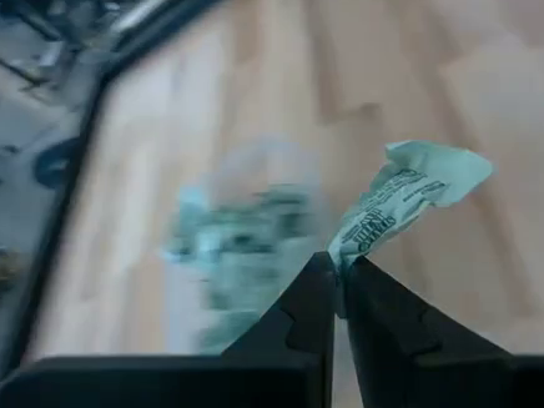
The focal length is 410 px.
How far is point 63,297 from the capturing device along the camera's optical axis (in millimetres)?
381

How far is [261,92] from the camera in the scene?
1.116ft

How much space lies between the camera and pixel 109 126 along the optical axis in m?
0.50

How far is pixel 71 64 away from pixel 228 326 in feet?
13.62

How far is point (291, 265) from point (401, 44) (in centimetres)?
18.0

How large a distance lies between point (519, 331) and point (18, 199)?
3.44 meters

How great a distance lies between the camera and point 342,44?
0.30 metres

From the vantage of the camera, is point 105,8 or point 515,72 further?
point 105,8

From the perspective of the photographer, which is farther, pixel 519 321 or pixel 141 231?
pixel 141 231

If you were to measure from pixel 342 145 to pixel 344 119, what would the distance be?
0.070 ft

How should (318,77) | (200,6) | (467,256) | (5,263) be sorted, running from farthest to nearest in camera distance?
(5,263)
(200,6)
(318,77)
(467,256)

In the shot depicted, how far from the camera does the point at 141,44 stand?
0.53 meters

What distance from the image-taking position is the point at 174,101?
0.43 metres

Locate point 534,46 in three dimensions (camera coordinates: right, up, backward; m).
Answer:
(0.141, 0.084, -0.205)

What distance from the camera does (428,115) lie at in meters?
0.23

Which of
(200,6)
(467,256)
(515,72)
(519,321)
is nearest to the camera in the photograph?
(519,321)

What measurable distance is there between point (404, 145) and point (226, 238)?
0.12 meters

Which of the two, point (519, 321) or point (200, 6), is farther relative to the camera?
point (200, 6)

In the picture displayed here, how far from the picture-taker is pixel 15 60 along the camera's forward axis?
3.61 meters

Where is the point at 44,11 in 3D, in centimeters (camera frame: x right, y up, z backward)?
(-188.7, 160.0, -348.8)

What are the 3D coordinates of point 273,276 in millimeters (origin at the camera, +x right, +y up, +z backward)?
(1, -31, -177)

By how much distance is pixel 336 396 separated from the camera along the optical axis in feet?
0.62
